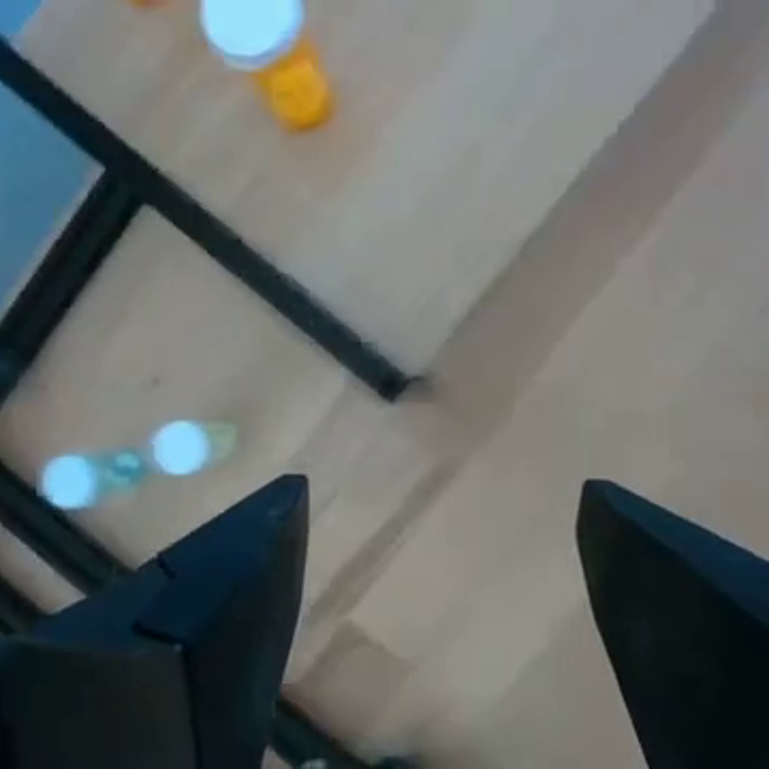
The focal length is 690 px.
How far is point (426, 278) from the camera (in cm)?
23.5
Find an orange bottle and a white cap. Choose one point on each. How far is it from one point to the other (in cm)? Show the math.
Orange bottle: at (289, 77), depth ≈ 20.8 cm
White cap: at (242, 30), depth ≈ 17.9 cm
Gap across the image ≈ 0.8 cm
Depth gap = 20.8 - 17.9 = 2.9 cm
Straight-line distance = sqrt(gap across the image^2 + depth gap^2) = sqrt(0.8^2 + 2.9^2) = 3.0 cm
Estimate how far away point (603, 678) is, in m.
0.378
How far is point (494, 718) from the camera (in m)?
0.385
